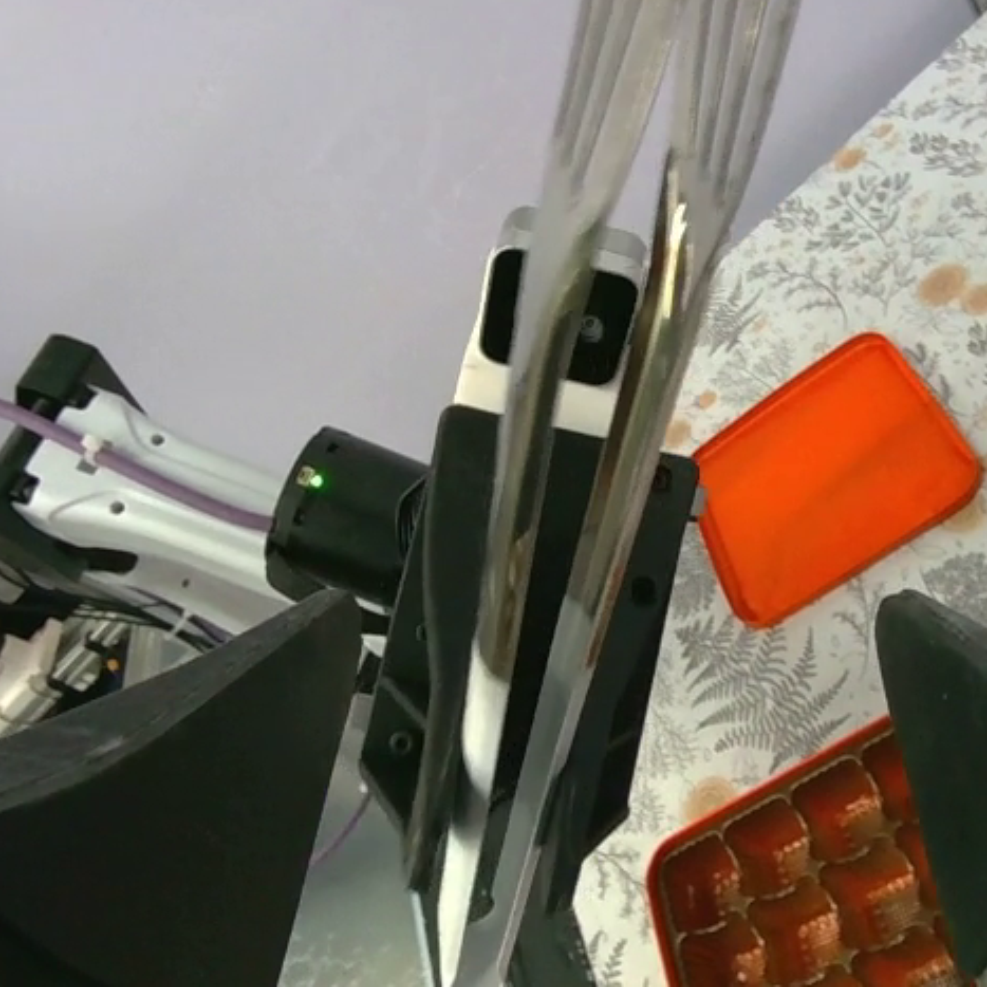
In the gripper's forward direction, the gap from the tips to the glossy orange plastic tray @ (791, 892) measures 5.7 centimetres.
To center on the glossy orange plastic tray @ (791, 892), the arm must translate right.
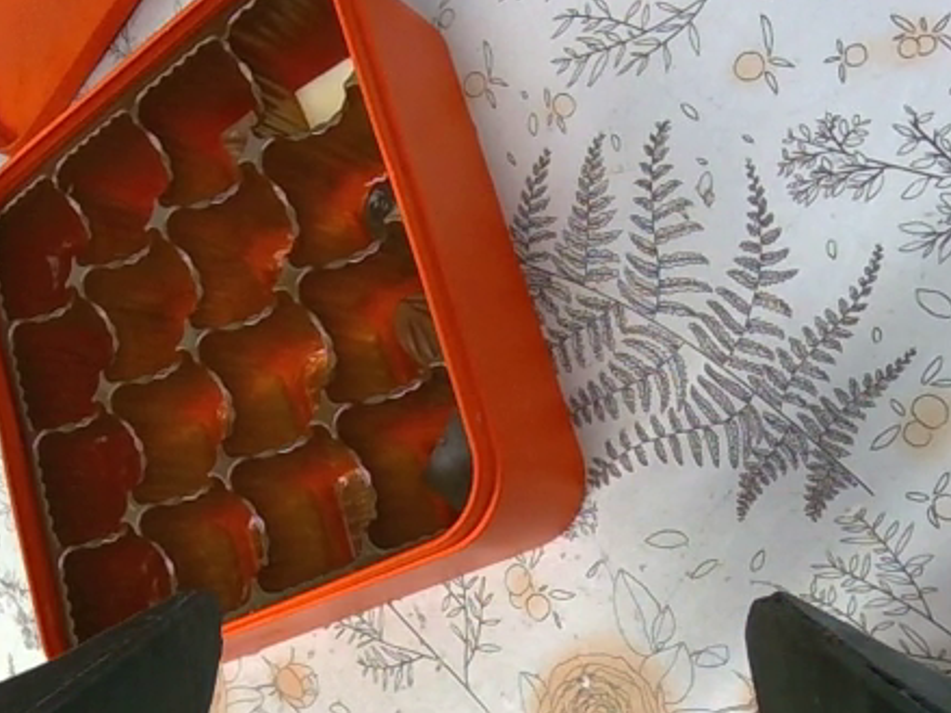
In the gripper's forward direction, the gap from the tips to the orange box @ (278, 22) measures 21.2 centimetres.
To center on the orange box @ (278, 22), the arm must translate left.
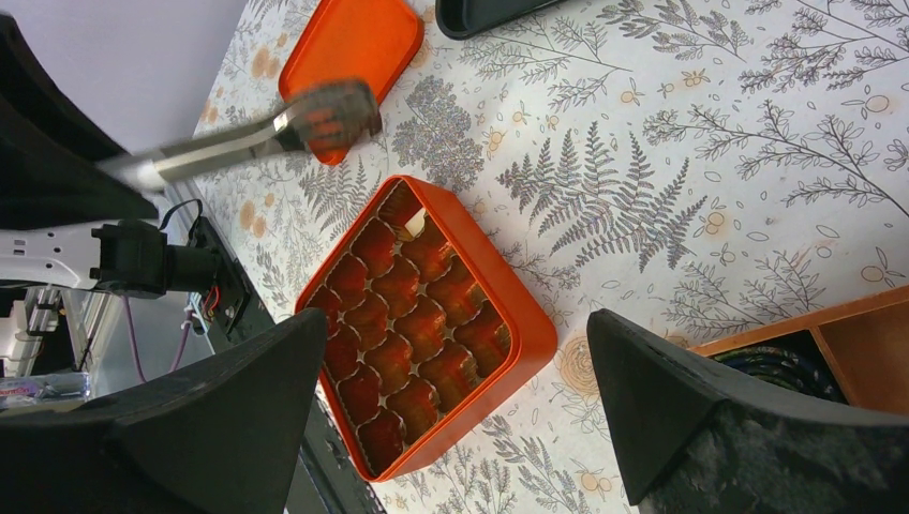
In the gripper's forward direction, the gap from the tips to the orange compartment box @ (443, 331) measures 11.0 centimetres.
To center on the orange compartment box @ (443, 331), the arm must translate left.
